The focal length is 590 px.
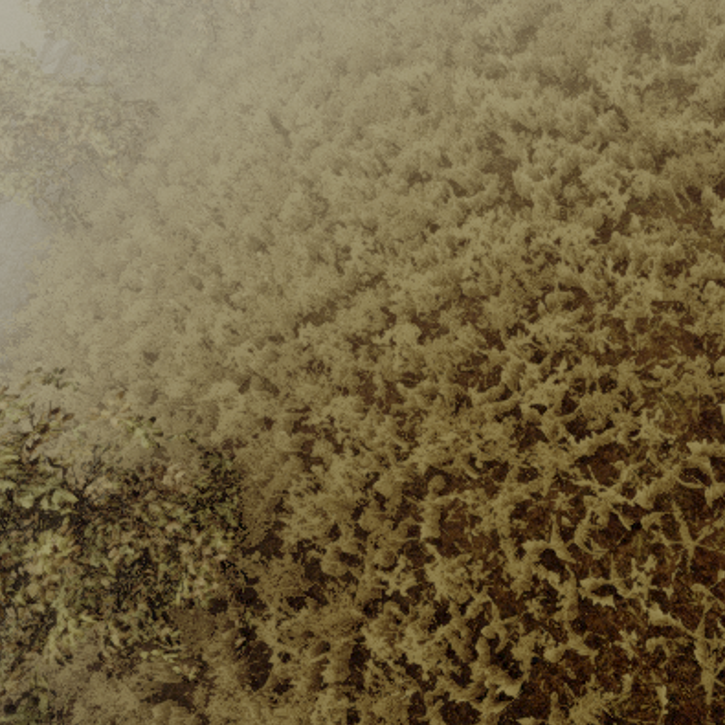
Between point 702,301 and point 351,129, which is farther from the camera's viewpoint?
point 351,129

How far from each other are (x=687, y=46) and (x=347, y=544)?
705 centimetres

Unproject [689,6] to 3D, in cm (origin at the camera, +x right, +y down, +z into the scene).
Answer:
(406, -443, 669)

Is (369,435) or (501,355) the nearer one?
(501,355)

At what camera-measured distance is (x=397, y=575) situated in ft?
20.6

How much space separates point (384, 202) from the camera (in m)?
7.90

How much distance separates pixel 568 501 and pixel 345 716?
2.98 metres

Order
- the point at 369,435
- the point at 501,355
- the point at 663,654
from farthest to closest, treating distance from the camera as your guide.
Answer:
1. the point at 369,435
2. the point at 501,355
3. the point at 663,654

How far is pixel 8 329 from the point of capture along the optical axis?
40.0 feet

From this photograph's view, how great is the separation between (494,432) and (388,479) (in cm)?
135

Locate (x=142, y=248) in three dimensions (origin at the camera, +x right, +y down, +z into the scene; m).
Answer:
(-4.11, -2.18, 11.12)

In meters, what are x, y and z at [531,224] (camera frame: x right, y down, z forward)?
(1.98, -1.62, 6.63)

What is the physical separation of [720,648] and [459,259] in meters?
4.27

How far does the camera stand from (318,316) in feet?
27.1

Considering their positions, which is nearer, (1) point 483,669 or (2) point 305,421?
(1) point 483,669

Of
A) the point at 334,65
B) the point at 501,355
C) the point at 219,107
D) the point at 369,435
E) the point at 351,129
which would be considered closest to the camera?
the point at 501,355

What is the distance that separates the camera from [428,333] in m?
7.17

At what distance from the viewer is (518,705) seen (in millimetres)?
5298

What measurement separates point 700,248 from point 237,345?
583cm

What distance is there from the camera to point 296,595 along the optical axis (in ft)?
22.0

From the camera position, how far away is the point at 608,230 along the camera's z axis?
6364 millimetres

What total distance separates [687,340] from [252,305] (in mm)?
5677

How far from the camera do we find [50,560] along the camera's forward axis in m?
4.56
